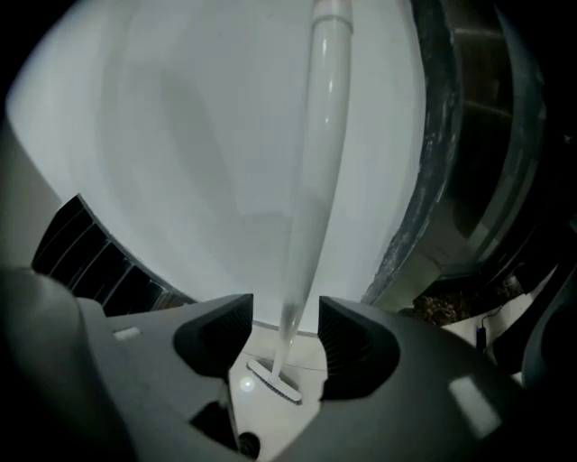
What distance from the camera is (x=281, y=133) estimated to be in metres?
0.10

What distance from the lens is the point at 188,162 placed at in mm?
119

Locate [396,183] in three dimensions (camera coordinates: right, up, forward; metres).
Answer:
(0.095, 0.040, 0.100)

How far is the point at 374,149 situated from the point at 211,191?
0.525 feet

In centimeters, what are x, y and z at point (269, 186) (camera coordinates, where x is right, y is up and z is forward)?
(-1.8, 3.8, 12.0)

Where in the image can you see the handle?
(315,181)

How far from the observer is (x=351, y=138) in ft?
0.29

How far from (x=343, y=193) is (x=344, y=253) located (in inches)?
2.77

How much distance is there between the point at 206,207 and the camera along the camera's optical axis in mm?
144

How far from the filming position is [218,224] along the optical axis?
0.15m

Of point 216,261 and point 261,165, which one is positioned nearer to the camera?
point 261,165

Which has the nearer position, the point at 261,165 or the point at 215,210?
the point at 261,165

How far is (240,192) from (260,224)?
39 mm

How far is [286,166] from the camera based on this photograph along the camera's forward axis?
10.7 centimetres

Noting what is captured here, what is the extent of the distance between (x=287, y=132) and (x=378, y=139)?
71 mm

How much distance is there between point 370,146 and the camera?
88 millimetres

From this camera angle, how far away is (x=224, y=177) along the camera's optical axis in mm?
122

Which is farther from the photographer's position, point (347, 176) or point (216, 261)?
point (216, 261)
